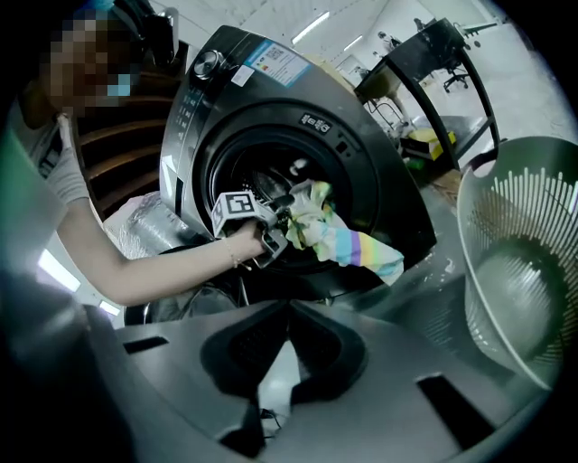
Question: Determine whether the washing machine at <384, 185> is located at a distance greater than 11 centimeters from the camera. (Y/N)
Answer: Y

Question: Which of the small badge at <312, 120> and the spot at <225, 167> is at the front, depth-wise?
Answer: The small badge at <312, 120>

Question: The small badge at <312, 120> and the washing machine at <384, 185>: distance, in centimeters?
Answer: 19.4 centimeters

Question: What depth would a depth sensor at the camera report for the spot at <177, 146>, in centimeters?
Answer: 24.6 centimeters

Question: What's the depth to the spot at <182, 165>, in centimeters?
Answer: 27.8 centimeters

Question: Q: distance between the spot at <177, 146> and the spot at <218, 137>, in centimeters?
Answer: 12.7 centimeters

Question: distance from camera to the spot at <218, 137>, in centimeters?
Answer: 23.7 centimeters

